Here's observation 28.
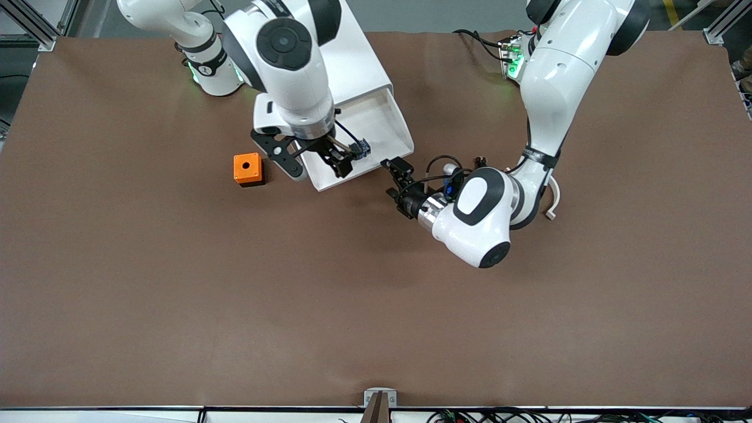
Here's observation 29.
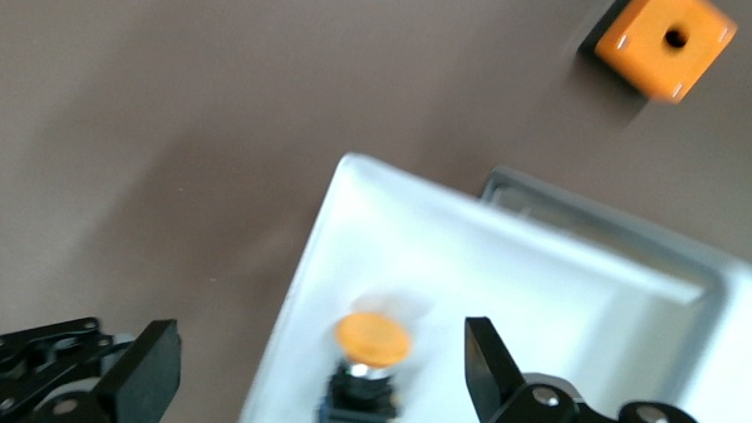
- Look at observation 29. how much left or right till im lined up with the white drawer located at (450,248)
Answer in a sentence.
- The arm's lateral step to align the jaws with the white drawer located at (450,248) is 6.3 centimetres to the right.
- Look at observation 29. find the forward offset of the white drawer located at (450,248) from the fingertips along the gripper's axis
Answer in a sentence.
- The forward distance from the fingertips along the tool axis to the white drawer located at (450,248) is 8.8 centimetres.
